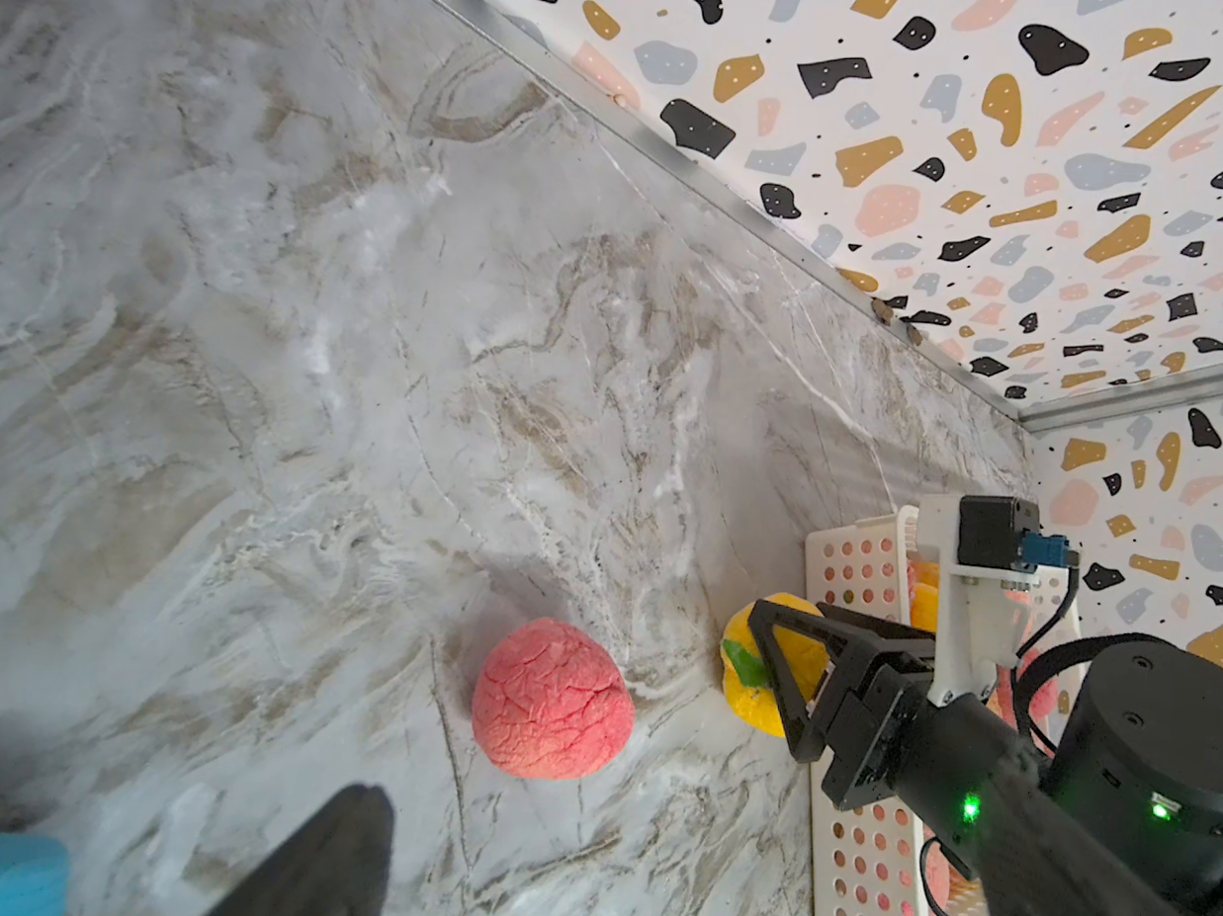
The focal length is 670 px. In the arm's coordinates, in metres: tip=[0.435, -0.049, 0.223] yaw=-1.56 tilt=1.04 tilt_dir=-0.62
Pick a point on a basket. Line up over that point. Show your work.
Basket: at (870, 899)
Going straight down, the gripper lands at: (271, 723)
Gap right in the picture: about 0.303 m
Gap up in the picture: about -0.102 m
Picture right, in the arm's axes = (cos(yaw), sin(yaw)) = (cos(-1.56), sin(-1.56)) = (0.011, -1.000)
Picture up, in the arm's axes = (-sin(yaw), cos(yaw)) = (1.000, 0.011)
Move = gap right * picture right + gap up * picture up = 0.303 * (0.011, -1.000) + (-0.102) * (1.000, 0.011) = (-0.099, -0.304) m
New position = tip + move = (0.435, -0.049) + (-0.099, -0.304) = (0.336, -0.353) m
Length of the move = sqrt((-0.099)^2 + (-0.304)^2) = 0.320 m
Already lined up (within 0.02 m)? 0.320 >= 0.02, so no
